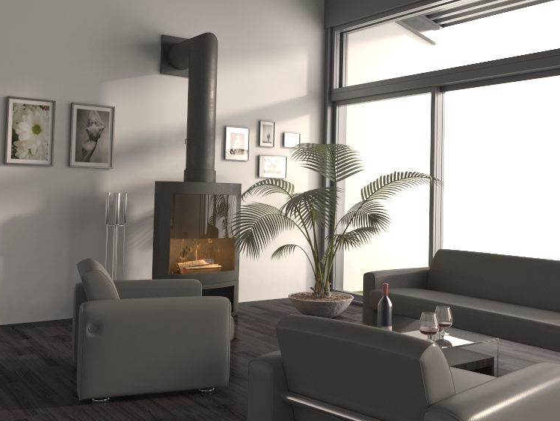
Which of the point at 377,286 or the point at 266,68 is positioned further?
the point at 266,68

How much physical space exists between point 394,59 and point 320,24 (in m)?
1.21

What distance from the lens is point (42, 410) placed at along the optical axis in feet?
11.8

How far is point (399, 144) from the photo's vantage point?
27.1 feet

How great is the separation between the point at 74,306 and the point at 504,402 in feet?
10.1

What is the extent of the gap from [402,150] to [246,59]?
2.49m

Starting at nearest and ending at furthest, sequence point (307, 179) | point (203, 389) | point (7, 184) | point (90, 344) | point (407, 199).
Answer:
point (90, 344)
point (203, 389)
point (7, 184)
point (307, 179)
point (407, 199)

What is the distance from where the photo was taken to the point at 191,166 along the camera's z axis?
6.00m

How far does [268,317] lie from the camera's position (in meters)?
6.19

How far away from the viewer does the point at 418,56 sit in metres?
8.40

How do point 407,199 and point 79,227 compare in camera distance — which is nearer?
point 79,227

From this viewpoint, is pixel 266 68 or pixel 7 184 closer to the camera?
pixel 7 184

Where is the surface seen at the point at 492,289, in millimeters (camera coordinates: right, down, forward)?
(1621, 604, 5011)

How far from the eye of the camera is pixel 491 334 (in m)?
4.24

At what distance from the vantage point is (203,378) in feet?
12.6

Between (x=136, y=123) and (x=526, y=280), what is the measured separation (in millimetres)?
3766

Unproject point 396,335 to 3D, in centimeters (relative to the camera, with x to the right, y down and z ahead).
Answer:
(38, 40, 214)

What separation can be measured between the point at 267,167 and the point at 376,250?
1.89 metres

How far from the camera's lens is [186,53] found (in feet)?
20.0

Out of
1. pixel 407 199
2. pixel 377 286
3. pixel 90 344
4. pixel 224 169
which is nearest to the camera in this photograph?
pixel 90 344

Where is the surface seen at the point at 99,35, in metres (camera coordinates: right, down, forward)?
(-1.66, -1.62, 6.07)

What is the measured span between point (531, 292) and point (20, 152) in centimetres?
430

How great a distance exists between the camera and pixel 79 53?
5.98 m
